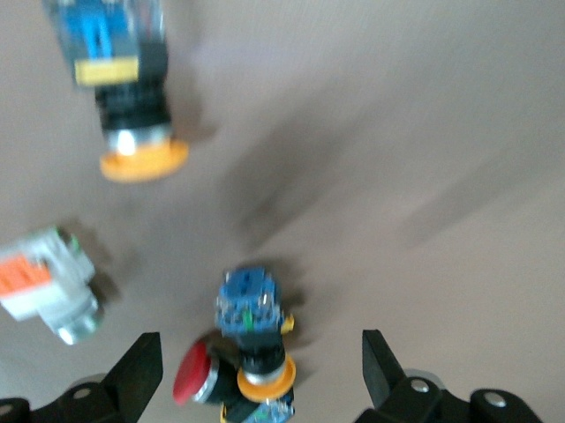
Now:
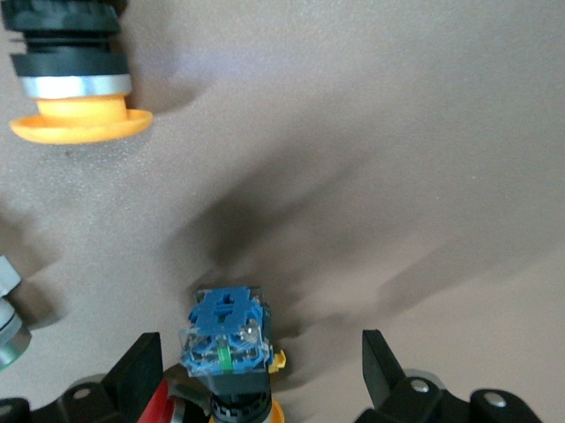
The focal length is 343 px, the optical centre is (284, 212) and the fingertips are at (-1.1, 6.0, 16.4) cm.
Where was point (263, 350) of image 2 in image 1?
[275, 313]
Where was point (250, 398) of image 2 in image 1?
[268, 349]
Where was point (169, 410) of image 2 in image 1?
[207, 364]
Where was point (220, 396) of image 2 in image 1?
[245, 348]
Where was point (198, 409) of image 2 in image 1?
[229, 366]
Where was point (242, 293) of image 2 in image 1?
[258, 272]
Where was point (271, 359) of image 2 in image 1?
[282, 321]
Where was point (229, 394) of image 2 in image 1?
[252, 346]
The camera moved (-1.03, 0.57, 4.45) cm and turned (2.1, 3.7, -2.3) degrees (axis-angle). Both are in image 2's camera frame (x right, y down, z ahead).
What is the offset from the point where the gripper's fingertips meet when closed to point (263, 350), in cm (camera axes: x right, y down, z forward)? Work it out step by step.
In image 1: (275, 313)
Lens distortion: small
Without the rotation = (275, 313) rotated by (-2.1, -3.7, 2.3) degrees = (248, 326)
Parallax in y = 326 - 350 = -24 px
Pixels from centre = 326 - 212 = 114 px
Depth = (focal length * move down - pixels from centre * move ahead) / parallax = (343 * 0.57 - 114 * 4.45) / (-24) = (195.51 - 507.3) / (-24) = -311.79 / (-24) = 13.0 cm
Right of the camera = (x - centre x) * depth / focal length = (263 - 284) * 13.0 / 343 = -0.8 cm
Down from the camera = (y - centre y) * depth / focal length = (350 - 212) * 13.0 / 343 = 5.2 cm
Offset = (right, down, depth) - fingertips = (-0.8, 5.2, 13.0) - (-1.1, 6.0, 16.4) = (0.3, -0.8, -3.4) cm
Between the fingers? maybe
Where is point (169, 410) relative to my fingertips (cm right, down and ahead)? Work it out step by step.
In image 1: (207, 364)
Lens distortion: small
Without the rotation = (207, 364) rotated by (-2.1, -3.7, 2.3) degrees = (175, 378)
Parallax in y = 378 - 410 = -32 px
Pixels from centre = 378 - 212 = 166 px
Depth = (focal length * move down - pixels from centre * move ahead) / parallax = (343 * 0.57 - 166 * 4.45) / (-32) = (195.51 - 738.7) / (-32) = -543.19 / (-32) = 17.0 cm
Right of the camera = (x - centre x) * depth / focal length = (169 - 284) * 17.0 / 343 = -5.7 cm
Down from the camera = (y - centre y) * depth / focal length = (410 - 212) * 17.0 / 343 = 9.8 cm
Offset = (right, down, depth) - fingertips = (-5.7, 9.8, 17.0) - (-1.1, 6.0, 16.4) = (-4.6, 3.8, 0.6) cm
Between the fingers? no
